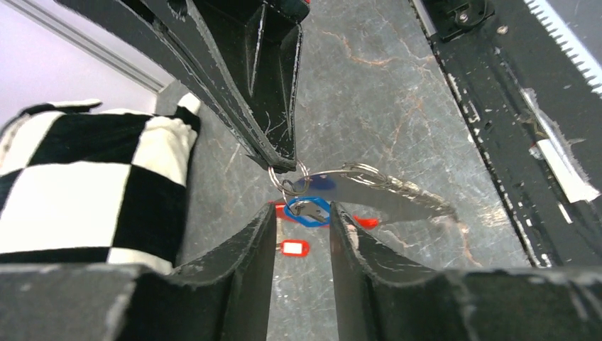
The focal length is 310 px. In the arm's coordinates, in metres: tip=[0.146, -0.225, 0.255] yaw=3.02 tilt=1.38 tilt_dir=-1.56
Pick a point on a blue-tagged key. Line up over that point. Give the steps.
Blue-tagged key: pixel (310, 207)
Where the gripper would land: (312, 214)
Error right in the image: about 0.000 m
Error up in the image: about 0.004 m
Image right, in the arm's axes = (cos(yaw), sin(yaw)) = (cos(3.02), sin(3.02)) = (-0.993, 0.121)
Image up, in the arm's axes = (-sin(yaw), cos(yaw)) = (-0.121, -0.993)
Move = error right * image right + error up * image up = 0.000 * (-0.993, 0.121) + 0.004 * (-0.121, -0.993) = (0.000, -0.004) m
Target = tip + move = (0.146, -0.225) + (0.000, -0.004) = (0.146, -0.229) m
Distance to move = sqrt(0.000^2 + (-0.004)^2) = 0.004 m
Lined up already (within 0.02 m)? 0.004 < 0.02, so yes
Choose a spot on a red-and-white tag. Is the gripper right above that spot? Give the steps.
Red-and-white tag: pixel (293, 246)
Where the gripper would land: (312, 214)
Error right in the image: about -0.184 m
Error up in the image: about 0.048 m (as if seen from straight overhead; perspective puts the point's pixel below the landing spot)
Image right, in the arm's axes = (cos(yaw), sin(yaw)) = (cos(3.02), sin(3.02)) = (-0.993, 0.121)
Image up, in the arm's axes = (-sin(yaw), cos(yaw)) = (-0.121, -0.993)
Move = error right * image right + error up * image up = -0.184 * (-0.993, 0.121) + 0.048 * (-0.121, -0.993) = (0.177, -0.070) m
Target = tip + move = (0.146, -0.225) + (0.177, -0.070) = (0.323, -0.295) m
Distance to move = sqrt(0.177^2 + (-0.070)^2) = 0.190 m
Lined up (within 0.02 m)? 0.190 >= 0.02, so no
